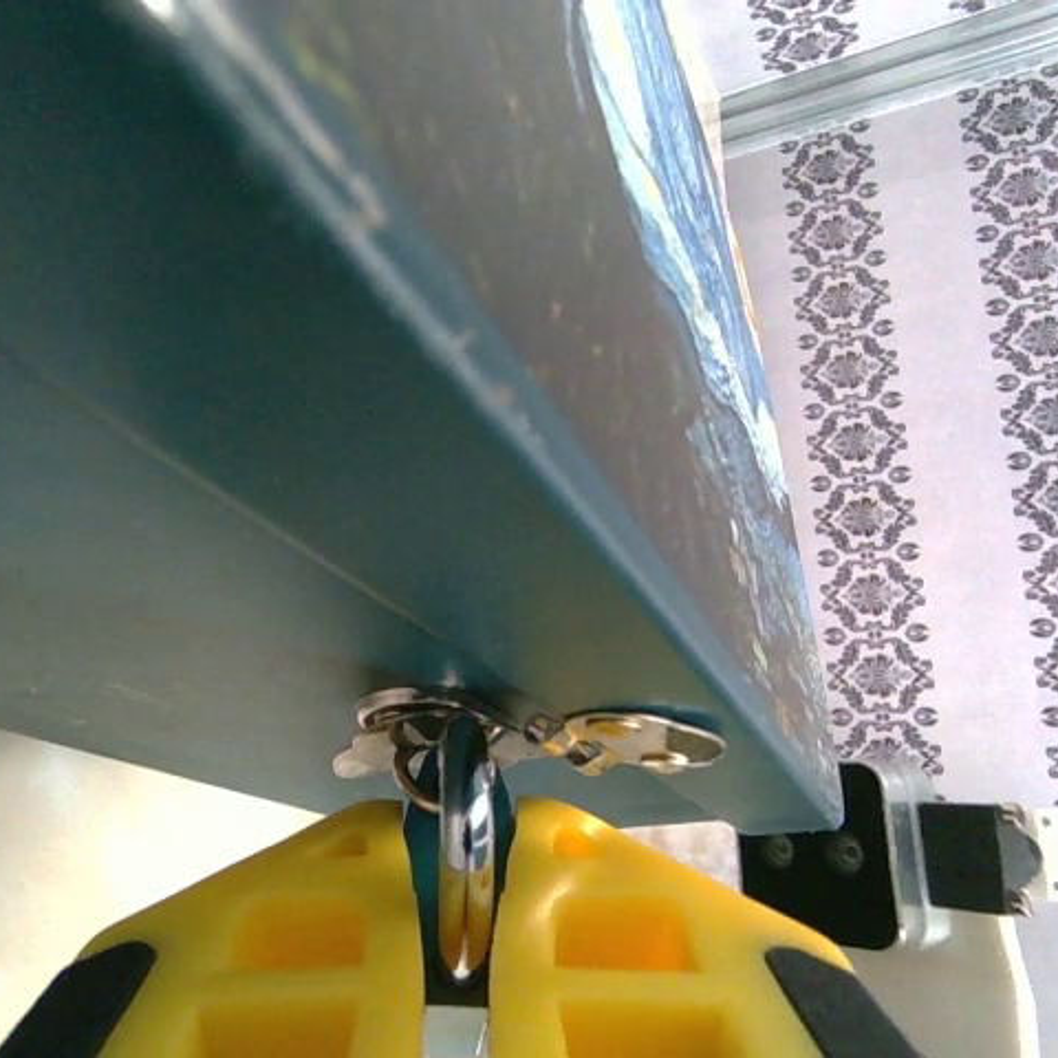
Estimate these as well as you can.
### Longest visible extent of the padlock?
2.2 centimeters

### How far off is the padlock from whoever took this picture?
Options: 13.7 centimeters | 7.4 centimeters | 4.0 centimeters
7.4 centimeters

